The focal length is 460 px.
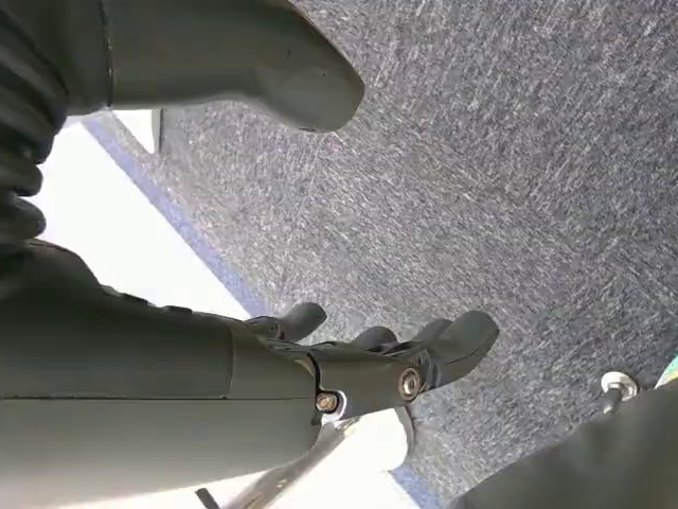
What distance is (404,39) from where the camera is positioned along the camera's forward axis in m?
0.643

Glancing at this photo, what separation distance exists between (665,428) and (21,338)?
42.3 cm

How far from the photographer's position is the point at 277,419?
147 mm

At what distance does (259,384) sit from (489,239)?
60.5cm

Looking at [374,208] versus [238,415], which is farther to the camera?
[374,208]

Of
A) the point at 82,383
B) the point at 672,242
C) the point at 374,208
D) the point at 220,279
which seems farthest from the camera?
the point at 220,279

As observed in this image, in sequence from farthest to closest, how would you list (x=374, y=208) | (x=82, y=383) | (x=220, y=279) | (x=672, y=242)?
(x=220, y=279)
(x=374, y=208)
(x=672, y=242)
(x=82, y=383)

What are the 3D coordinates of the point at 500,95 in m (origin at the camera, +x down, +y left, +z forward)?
(-0.206, -0.210, 0.581)

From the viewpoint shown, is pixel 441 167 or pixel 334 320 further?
pixel 334 320

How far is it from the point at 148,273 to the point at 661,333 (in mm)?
1233

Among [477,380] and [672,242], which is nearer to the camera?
[672,242]

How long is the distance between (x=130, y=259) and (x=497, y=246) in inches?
42.50

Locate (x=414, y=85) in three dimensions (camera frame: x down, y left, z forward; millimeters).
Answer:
(-246, -111, 663)

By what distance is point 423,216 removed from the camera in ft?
2.471

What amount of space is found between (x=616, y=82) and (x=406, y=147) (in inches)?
12.19

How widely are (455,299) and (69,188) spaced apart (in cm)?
126.4

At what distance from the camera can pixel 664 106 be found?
0.461 meters

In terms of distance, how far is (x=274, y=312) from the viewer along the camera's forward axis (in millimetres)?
1190

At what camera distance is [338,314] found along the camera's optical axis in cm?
102.2

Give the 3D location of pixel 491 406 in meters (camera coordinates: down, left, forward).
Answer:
(0.281, -0.281, 0.824)

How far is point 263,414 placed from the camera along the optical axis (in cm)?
14.5

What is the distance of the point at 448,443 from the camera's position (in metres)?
0.946

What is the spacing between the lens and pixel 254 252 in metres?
1.149
